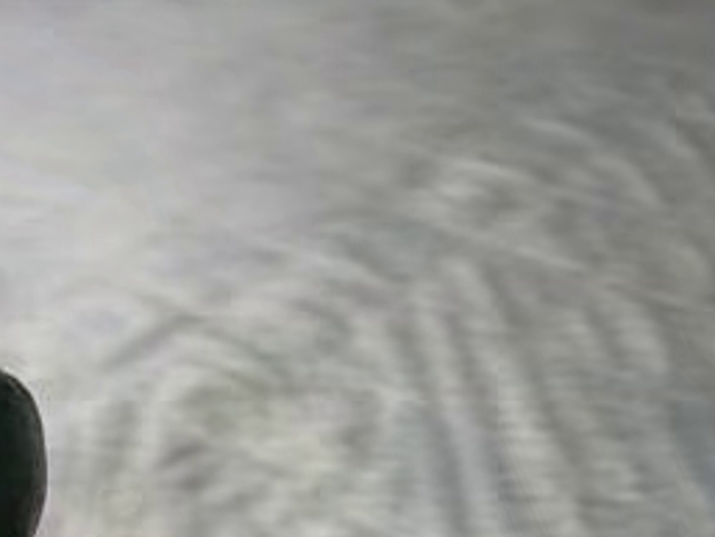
The camera sees the surface at (357, 427) at a depth of 66.4 cm.
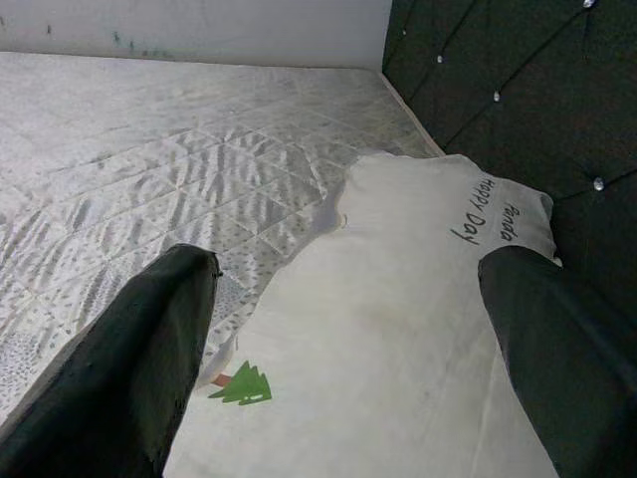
The camera sees the surface at (46, 38) at a depth of 119.0 cm.
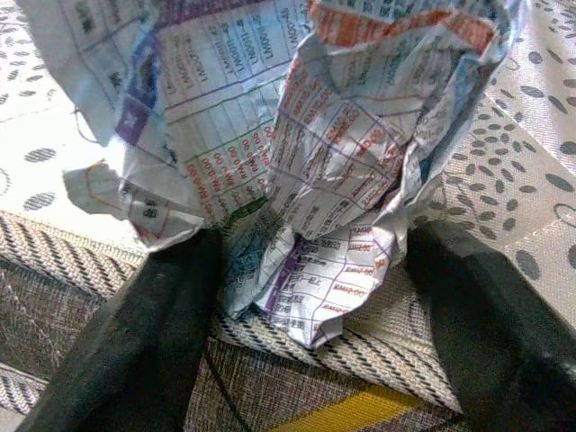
The camera sees the surface at (445, 207) at a depth of 11.2 cm.
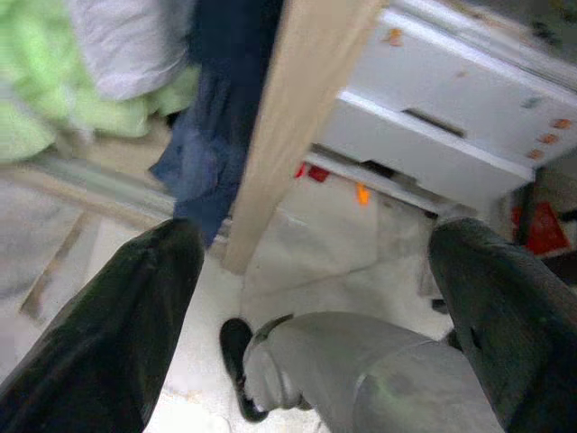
The camera sees the surface at (286, 382) at a depth of 33.9 cm.
